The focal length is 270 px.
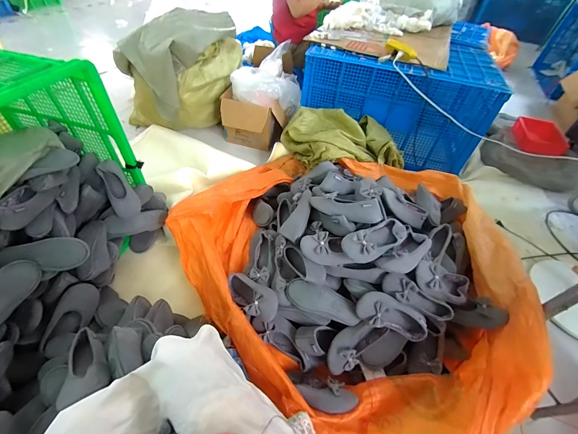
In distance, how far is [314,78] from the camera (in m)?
1.473

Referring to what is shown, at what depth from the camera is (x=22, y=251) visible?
0.796m

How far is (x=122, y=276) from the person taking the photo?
3.550 ft

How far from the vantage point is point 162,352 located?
505 mm

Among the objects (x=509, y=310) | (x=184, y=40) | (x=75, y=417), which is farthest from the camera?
(x=184, y=40)

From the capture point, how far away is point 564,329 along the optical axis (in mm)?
1034

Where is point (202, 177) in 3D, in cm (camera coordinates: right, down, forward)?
(-43.9, -19.8, 137.8)

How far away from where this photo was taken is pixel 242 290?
0.980m

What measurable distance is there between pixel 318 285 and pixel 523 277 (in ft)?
2.083

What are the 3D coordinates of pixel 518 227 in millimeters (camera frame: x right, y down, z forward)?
(1261, 57, 1497)

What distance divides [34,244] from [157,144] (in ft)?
2.484

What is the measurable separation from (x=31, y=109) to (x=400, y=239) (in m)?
1.364

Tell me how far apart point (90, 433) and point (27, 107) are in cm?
110.9

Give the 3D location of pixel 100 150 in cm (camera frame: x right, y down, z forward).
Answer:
(-72.5, -25.7, 104.8)

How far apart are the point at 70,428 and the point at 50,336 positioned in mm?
508

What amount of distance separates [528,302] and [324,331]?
0.583m

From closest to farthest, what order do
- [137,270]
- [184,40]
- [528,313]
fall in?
[528,313] < [137,270] < [184,40]

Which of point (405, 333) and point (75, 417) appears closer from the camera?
point (75, 417)

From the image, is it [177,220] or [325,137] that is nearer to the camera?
[177,220]

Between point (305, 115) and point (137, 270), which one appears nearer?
point (137, 270)

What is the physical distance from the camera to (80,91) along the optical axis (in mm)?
870

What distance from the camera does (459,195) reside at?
1.194 metres

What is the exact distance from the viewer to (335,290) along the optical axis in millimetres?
889
